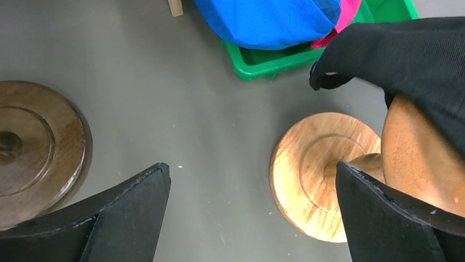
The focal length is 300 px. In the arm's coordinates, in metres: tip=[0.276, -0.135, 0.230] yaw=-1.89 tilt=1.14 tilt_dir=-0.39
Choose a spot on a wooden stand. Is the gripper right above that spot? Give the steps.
Wooden stand: pixel (418, 164)
Spot straight below the gripper: (224, 194)
Error right in the picture: about 0.089 m
Error up in the picture: about 0.003 m
Picture right, in the arm's axes = (cos(yaw), sin(yaw)) = (cos(-1.89), sin(-1.89)) = (-0.314, -0.949)
Picture up, in the arm's axes = (-sin(yaw), cos(yaw)) = (0.949, -0.314)
Move = error right * picture right + error up * picture up = 0.089 * (-0.314, -0.949) + 0.003 * (0.949, -0.314) = (-0.025, -0.085) m
Goal = tip + move = (0.276, -0.135) + (-0.025, -0.085) = (0.251, -0.220) m
Length of the move = sqrt((-0.025)^2 + (-0.085)^2) = 0.089 m
Lined up (within 0.02 m)? 0.089 >= 0.02, so no
